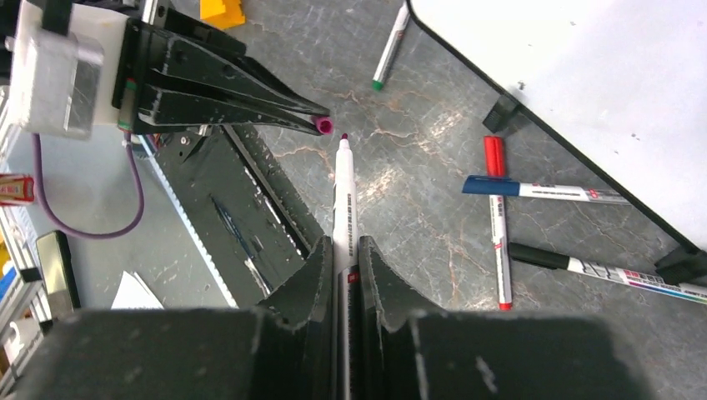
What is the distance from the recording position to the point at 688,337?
23.9 centimetres

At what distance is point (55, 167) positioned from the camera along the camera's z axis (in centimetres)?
62.4

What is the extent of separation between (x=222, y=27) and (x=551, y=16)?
0.353 meters

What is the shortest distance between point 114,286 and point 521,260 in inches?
22.47

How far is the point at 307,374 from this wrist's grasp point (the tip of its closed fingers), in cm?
9.5

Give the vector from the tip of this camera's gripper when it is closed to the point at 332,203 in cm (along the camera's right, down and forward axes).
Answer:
(-1.9, -1.5, 21.6)

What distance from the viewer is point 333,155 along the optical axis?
1.191ft

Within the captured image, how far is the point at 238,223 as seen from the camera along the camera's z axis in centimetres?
42.4

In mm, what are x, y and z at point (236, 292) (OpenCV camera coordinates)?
(-137, 107, 426)

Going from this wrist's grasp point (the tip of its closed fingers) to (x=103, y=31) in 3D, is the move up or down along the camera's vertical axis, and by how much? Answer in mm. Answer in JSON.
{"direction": "up", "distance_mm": 104}

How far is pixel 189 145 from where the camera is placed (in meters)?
0.452

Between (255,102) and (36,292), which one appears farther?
(36,292)

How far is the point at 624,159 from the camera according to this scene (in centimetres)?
22.2

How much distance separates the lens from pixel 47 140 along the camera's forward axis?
2.087 ft

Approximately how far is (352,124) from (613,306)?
25.9cm

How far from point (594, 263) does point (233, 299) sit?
1.204 ft

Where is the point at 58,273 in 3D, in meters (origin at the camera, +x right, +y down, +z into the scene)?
(-0.498, 0.123, 0.605)

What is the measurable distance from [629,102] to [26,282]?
0.886m

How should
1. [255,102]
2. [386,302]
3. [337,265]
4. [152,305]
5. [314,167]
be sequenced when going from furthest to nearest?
1. [152,305]
2. [314,167]
3. [255,102]
4. [337,265]
5. [386,302]

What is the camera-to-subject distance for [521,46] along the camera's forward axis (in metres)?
0.237

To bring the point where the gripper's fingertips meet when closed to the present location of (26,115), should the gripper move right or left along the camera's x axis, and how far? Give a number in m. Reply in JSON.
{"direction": "left", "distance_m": 0.129}

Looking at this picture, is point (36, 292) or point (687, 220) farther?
point (36, 292)

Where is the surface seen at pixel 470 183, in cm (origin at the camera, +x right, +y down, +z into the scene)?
(9.3, -1.4, 28.0)

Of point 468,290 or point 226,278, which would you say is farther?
point 226,278

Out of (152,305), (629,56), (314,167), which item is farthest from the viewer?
(152,305)

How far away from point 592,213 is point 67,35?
0.323 metres

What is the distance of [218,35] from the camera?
24.3cm
